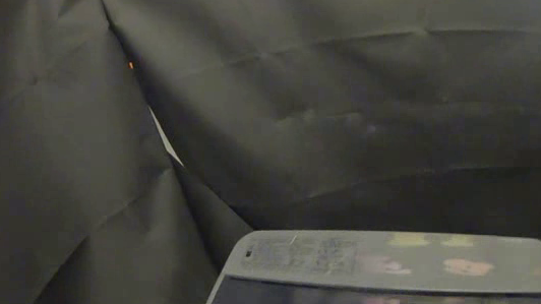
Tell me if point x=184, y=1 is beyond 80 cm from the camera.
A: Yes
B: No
B
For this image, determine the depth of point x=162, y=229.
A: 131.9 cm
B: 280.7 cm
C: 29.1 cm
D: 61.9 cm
D
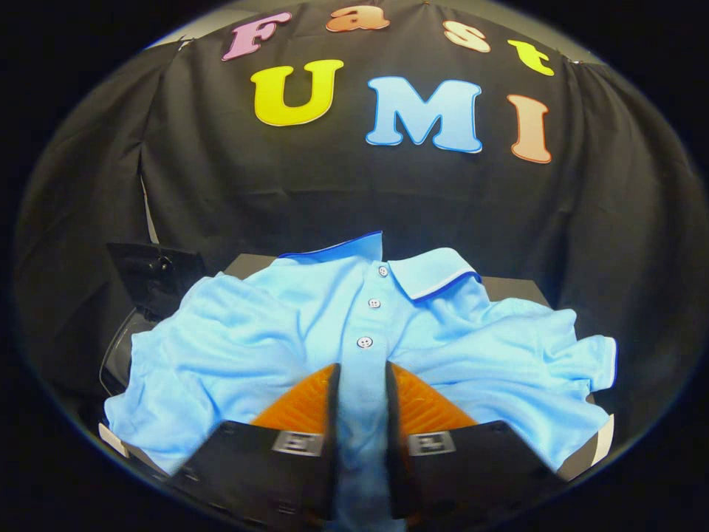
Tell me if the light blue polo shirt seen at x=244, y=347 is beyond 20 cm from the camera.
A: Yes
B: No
B
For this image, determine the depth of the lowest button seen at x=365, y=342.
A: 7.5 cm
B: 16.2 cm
B
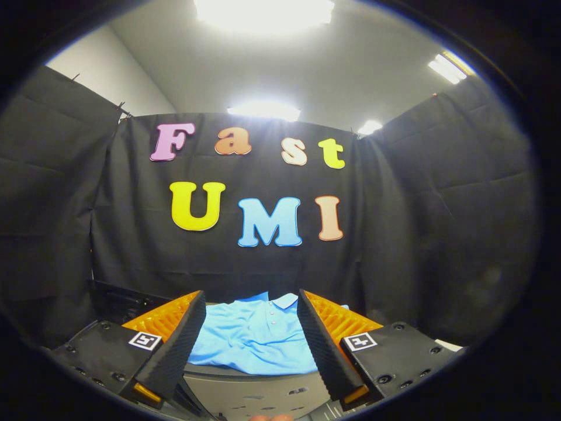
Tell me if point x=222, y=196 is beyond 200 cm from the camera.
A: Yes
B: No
B
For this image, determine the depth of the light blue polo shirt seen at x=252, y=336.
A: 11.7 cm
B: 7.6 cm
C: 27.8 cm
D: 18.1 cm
C
